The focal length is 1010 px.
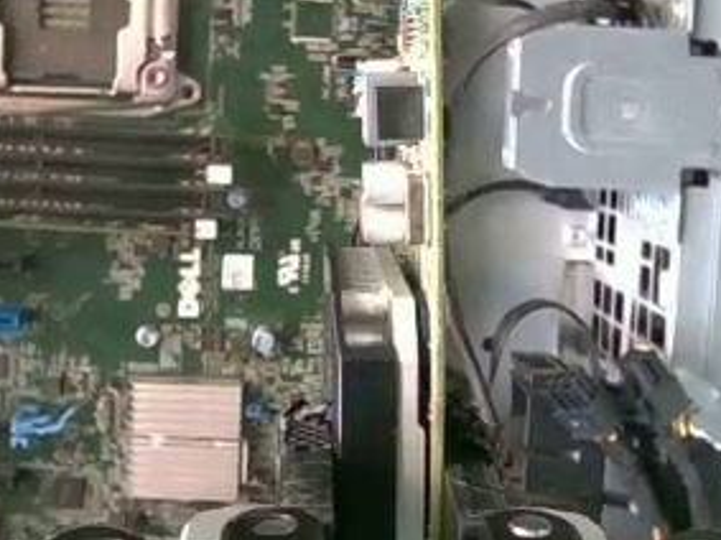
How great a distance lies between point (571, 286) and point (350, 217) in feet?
0.316

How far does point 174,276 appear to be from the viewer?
381mm

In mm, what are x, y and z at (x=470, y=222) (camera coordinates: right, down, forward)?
(43, -19, 395)

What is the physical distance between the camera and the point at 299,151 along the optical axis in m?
0.375

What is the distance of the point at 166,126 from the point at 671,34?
0.182 metres

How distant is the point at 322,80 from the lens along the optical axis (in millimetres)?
373

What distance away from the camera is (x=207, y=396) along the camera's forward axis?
38.1 centimetres

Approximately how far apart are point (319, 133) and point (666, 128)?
13.1 centimetres

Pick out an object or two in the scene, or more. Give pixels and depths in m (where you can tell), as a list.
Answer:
- green motherboard (113, 36): 0.363 m
- gpu (408, 166)

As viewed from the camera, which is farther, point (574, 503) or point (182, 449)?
point (182, 449)

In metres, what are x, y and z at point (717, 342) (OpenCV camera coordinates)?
(0.108, 0.021, 0.311)

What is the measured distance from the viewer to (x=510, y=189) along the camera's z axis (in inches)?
15.42

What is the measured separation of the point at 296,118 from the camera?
0.374 m

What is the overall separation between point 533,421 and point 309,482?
19.6cm

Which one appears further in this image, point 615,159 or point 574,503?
point 574,503

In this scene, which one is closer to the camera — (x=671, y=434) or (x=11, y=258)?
(x=671, y=434)

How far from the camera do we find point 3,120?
1.199 ft

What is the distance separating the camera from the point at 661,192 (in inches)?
12.26
